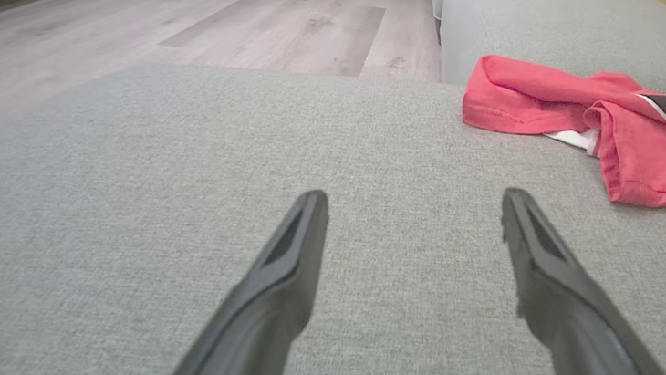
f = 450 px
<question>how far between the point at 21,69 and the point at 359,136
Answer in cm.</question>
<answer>approx 147.9 centimeters</answer>
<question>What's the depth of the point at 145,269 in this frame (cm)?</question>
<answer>That's 22.1 centimeters.</answer>
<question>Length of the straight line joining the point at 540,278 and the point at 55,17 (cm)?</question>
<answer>They're about 222.8 centimeters apart.</answer>
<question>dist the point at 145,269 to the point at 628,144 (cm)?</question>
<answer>Best guess: 27.2 centimeters.</answer>
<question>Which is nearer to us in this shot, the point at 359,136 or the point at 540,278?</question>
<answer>The point at 540,278, by the look of it.</answer>
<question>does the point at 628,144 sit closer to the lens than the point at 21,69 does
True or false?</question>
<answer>true</answer>
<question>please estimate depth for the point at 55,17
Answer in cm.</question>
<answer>Estimated at 188.3 centimeters.</answer>
